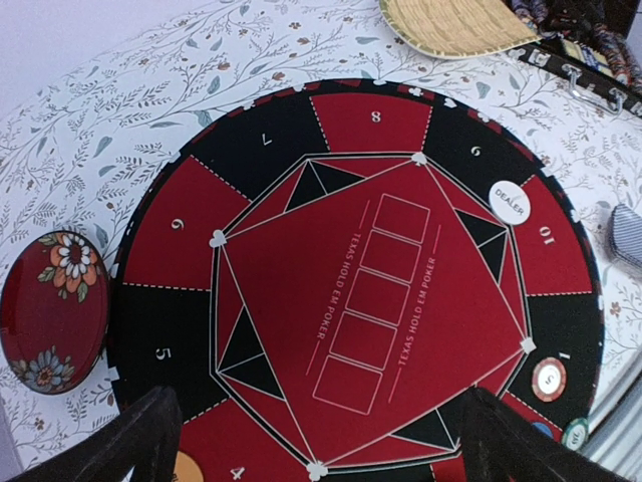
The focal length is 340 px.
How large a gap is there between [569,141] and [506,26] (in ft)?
0.600

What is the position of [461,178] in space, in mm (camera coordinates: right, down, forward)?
(140, -56, 310)

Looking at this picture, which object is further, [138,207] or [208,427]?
[138,207]

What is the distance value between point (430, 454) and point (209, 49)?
0.501 metres

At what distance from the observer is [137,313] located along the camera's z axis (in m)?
0.264

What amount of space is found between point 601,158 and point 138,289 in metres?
0.547

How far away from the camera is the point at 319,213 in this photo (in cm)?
29.6

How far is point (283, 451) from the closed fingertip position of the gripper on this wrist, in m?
0.175

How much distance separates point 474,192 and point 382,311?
0.148 metres

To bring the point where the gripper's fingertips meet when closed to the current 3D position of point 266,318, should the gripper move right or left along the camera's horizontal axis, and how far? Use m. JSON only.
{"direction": "left", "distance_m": 0.041}

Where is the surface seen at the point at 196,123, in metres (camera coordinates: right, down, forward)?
(-0.131, -0.122, 0.338)

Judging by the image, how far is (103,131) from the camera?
34.1 centimetres

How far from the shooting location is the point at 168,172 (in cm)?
31.4

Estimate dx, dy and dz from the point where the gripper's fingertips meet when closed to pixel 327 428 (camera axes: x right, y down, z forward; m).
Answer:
(0.007, 0.094, 0.139)

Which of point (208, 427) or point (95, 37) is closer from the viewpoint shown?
point (208, 427)

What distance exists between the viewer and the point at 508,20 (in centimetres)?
36.8

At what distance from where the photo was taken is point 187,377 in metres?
0.246

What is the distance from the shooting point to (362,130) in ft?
1.081

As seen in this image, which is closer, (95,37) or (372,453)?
(372,453)

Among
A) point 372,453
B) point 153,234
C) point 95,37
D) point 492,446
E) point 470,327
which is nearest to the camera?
point 492,446

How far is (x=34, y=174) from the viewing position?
0.323m

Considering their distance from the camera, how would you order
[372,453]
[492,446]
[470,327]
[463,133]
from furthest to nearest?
[463,133] > [470,327] > [372,453] > [492,446]

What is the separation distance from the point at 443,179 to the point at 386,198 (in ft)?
0.205

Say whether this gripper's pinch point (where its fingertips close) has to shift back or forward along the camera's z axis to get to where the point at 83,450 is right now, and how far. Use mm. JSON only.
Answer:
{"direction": "back", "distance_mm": 40}

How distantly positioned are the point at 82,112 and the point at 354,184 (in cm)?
36.2

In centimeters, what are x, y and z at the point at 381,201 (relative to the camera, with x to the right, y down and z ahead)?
(5.7, -3.1, 30.1)

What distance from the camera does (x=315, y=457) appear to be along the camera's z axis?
0.735ft
